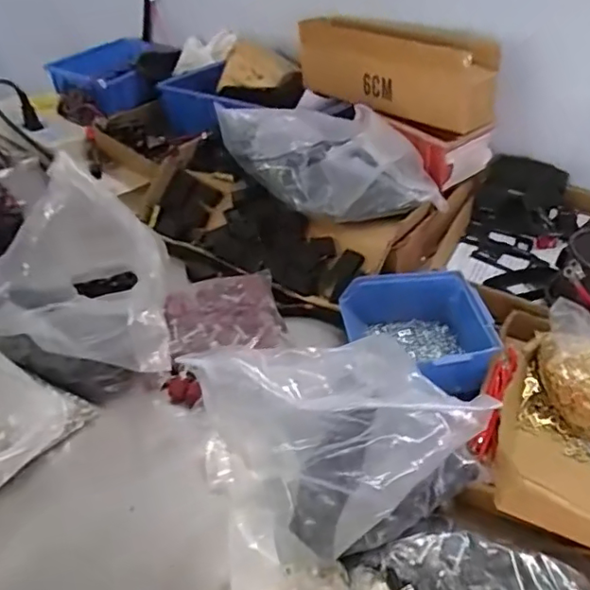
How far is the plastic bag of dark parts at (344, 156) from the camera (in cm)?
67.7
